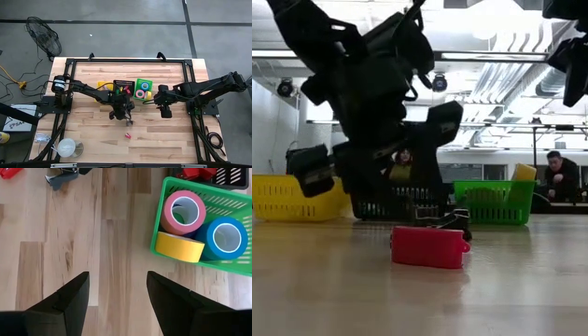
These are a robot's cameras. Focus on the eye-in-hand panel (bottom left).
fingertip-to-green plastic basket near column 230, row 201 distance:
0.231 meters
